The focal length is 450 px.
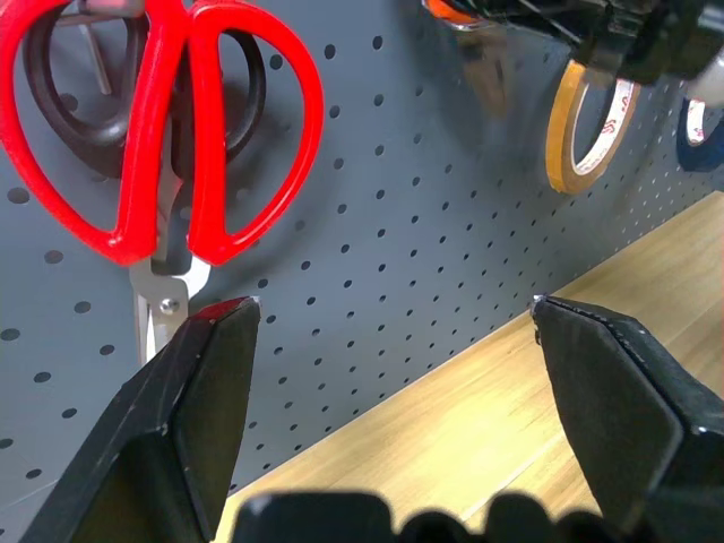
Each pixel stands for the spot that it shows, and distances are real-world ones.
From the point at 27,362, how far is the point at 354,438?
20.7cm

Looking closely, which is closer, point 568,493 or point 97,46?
point 97,46

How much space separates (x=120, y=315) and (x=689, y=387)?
19.9cm

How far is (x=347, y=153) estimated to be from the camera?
0.718 ft

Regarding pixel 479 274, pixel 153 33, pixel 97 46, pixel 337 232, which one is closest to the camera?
pixel 153 33

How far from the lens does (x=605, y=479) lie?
3.01 inches

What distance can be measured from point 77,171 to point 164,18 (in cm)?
6.8

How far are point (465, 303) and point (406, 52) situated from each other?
20.0 cm

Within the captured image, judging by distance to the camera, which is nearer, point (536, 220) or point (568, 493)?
point (568, 493)

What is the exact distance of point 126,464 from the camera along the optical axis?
2.33 inches

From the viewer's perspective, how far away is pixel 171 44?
11.6 centimetres

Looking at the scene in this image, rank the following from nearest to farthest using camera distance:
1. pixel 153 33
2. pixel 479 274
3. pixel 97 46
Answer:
pixel 153 33
pixel 97 46
pixel 479 274

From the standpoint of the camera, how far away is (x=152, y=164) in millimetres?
127

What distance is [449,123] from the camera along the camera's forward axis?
0.815 ft

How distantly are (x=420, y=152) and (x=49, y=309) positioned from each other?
0.623ft

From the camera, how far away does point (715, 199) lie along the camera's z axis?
0.555 metres

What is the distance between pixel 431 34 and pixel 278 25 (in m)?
0.115

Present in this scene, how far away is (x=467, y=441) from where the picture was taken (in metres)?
0.307

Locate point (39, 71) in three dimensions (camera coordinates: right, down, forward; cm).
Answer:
(-8.6, -5.4, 11.8)

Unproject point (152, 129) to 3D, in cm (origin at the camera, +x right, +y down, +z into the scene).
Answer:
(-5.8, -4.0, 12.2)

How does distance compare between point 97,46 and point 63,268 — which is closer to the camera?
point 97,46

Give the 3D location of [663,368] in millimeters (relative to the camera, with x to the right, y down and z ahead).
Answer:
(48, 15, 69)

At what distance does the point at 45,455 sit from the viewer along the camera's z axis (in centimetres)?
20.8
